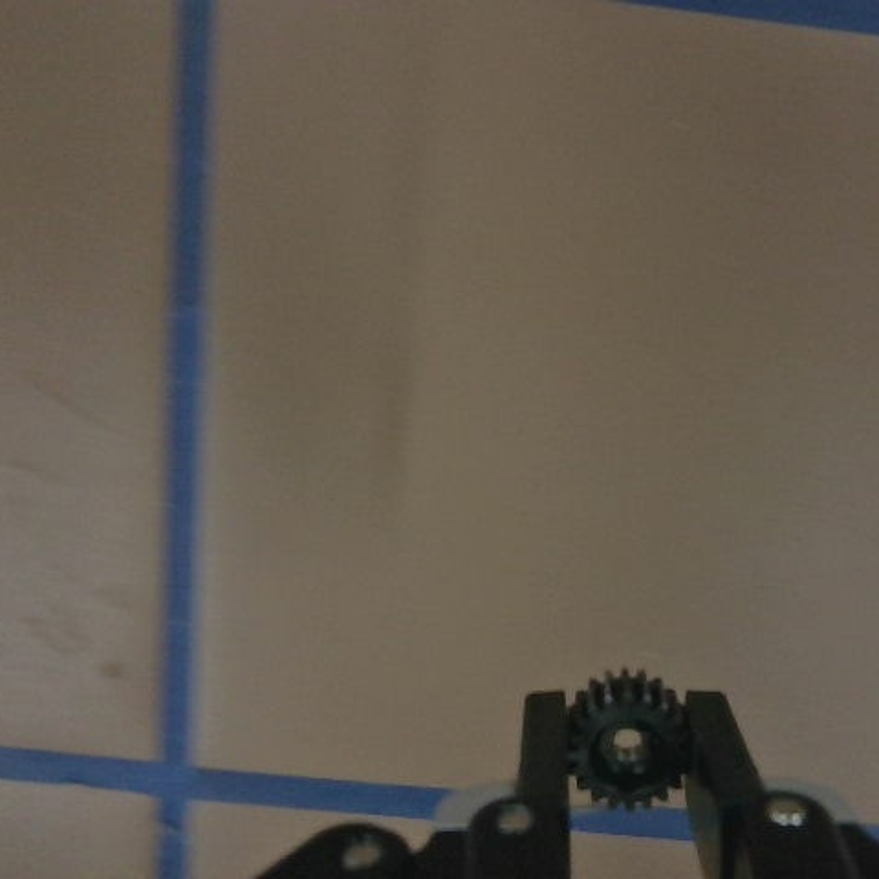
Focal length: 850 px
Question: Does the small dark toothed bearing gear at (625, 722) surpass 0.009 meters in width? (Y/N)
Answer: Y.

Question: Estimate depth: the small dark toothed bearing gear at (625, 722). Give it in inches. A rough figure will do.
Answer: About 6 inches.

